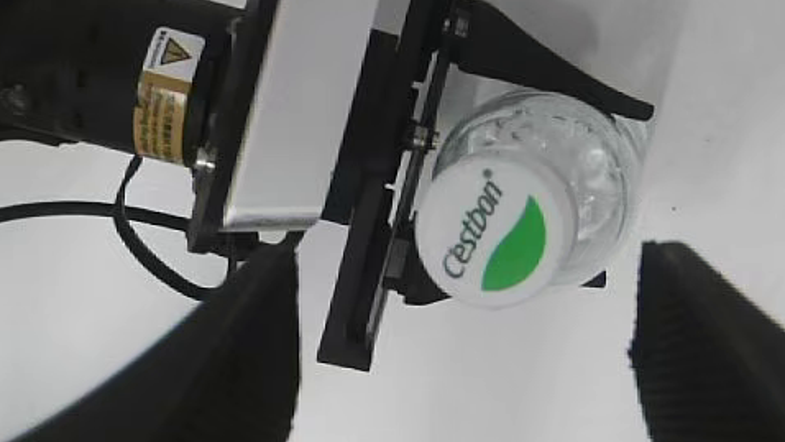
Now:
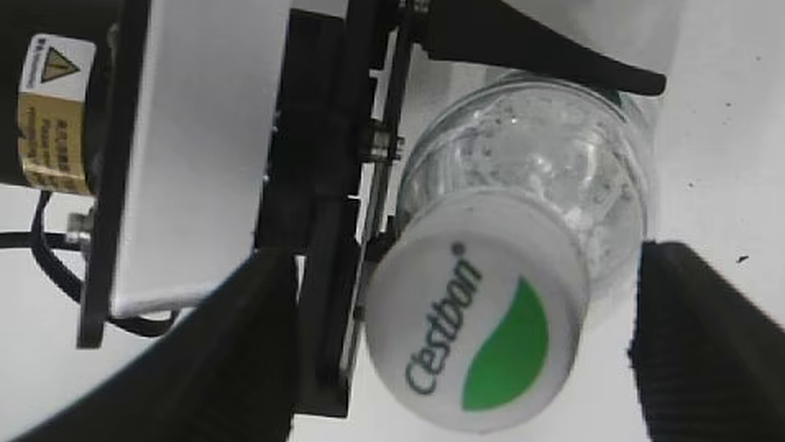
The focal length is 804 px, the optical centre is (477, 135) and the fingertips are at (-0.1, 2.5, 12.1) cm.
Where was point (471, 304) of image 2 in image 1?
[493, 212]
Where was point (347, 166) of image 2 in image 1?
[392, 152]
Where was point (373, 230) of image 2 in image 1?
[403, 216]
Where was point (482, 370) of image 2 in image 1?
[497, 261]
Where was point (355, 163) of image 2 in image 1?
[398, 151]
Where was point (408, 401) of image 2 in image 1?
[443, 284]
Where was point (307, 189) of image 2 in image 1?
[361, 166]
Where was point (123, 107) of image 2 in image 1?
[250, 71]
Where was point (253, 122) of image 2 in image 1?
[341, 94]
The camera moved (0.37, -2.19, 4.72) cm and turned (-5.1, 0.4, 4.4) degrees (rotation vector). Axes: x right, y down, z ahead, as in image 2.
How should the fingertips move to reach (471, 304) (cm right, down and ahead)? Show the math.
Match in image 1: (493, 212)
Lens distortion: small
Corrected for the turn = (493, 212) rotated by (5.1, -0.4, -4.4) degrees = (490, 139)
Shift in y = 139 - 304 = -165 px
Pixels from centre = 139 - 135 = 4 px
Depth = (focal length * move down - pixels from centre * move ahead) / shift = (804 * (-2.19) - 4 * 4.72) / (-165) = (-1760.76 - 18.88) / (-165) = -1779.64 / (-165) = 10.8 cm
Right of the camera = (x - centre x) * depth / focal length = (471 - 477) * 10.8 / 804 = -0.1 cm
Down from the camera = (y - centre y) * depth / focal length = (304 - 135) * 10.8 / 804 = 2.3 cm
Offset = (right, down, depth) - fingertips = (-0.1, 2.3, 10.8) - (-0.1, 2.5, 12.1) = (0.0, -0.2, -1.3) cm
Between the fingers? yes
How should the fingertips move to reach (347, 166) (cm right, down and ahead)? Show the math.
Match in image 1: (392, 152)
Lens distortion: small
Corrected for the turn = (392, 152) rotated by (5.1, -0.4, -4.4) degrees = (385, 87)
Shift in y = 87 - 166 = -79 px
Pixels from centre = 87 - 135 = -48 px
Depth = (focal length * move down - pixels from centre * move ahead) / shift = (804 * (-2.19) - (-48) * 4.72) / (-79) = (-1760.76 - (-226.56)) / (-79) = -1534.2 / (-79) = 19.4 cm
Right of the camera = (x - centre x) * depth / focal length = (347 - 477) * 19.4 / 804 = -3.1 cm
Down from the camera = (y - centre y) * depth / focal length = (166 - 135) * 19.4 / 804 = 0.7 cm
Offset = (right, down, depth) - fingertips = (-3.1, 0.7, 19.4) - (-0.1, 2.5, 12.1) = (-3.0, -1.8, 7.3) cm
Between the fingers? no
